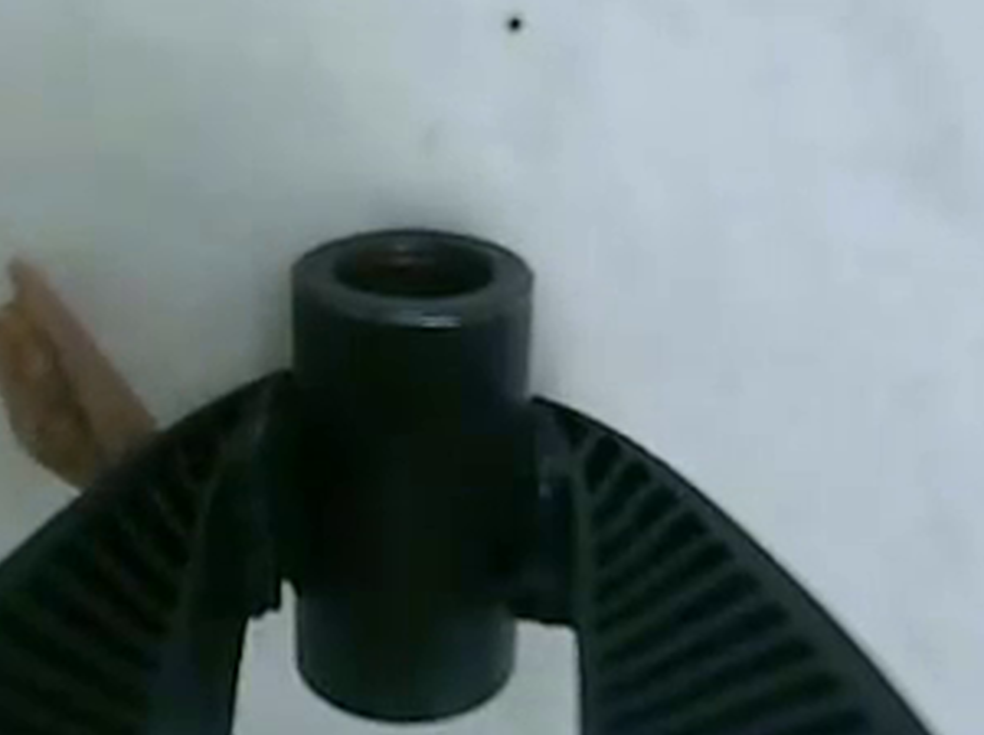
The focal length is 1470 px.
the upright black sleeve camera distance:
106 mm.
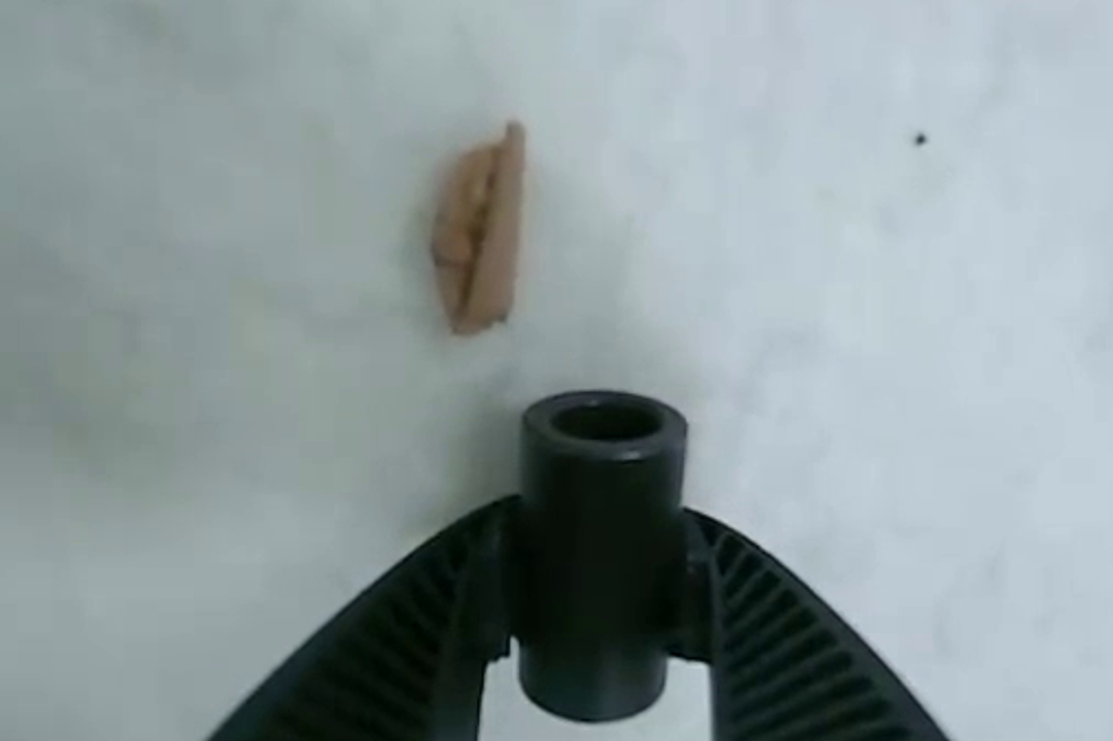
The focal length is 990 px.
the black sleeve camera distance:
105 mm.
